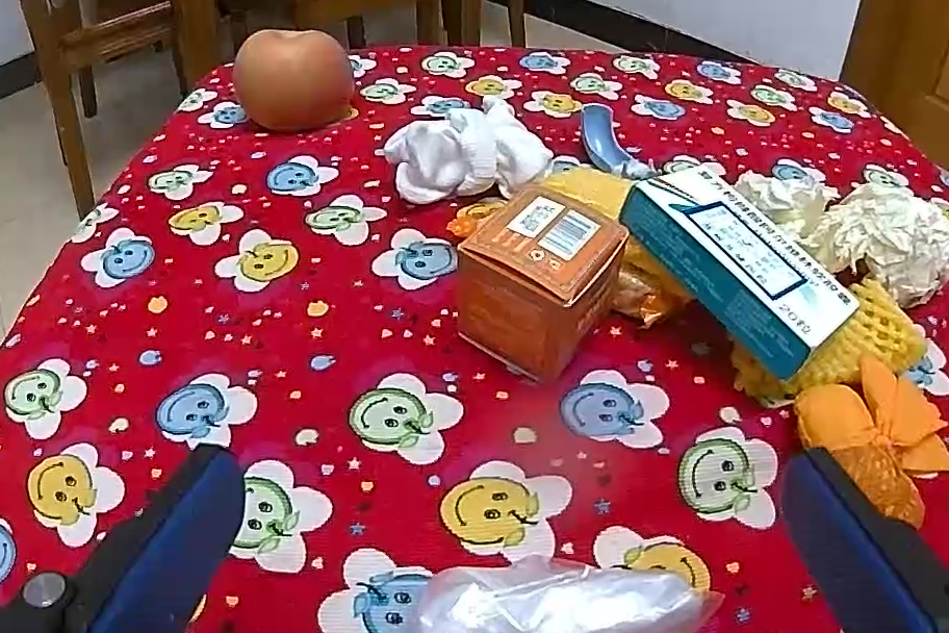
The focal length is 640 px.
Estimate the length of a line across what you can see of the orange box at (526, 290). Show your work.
Real size ≈ 6.5 cm
Endpoints: (491, 357), (575, 201)
Size in pixels = √((575 − 491)² + (357 − 201)²) = 177 px
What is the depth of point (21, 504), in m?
0.160
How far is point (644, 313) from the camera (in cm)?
24.4
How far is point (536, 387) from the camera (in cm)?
23.0
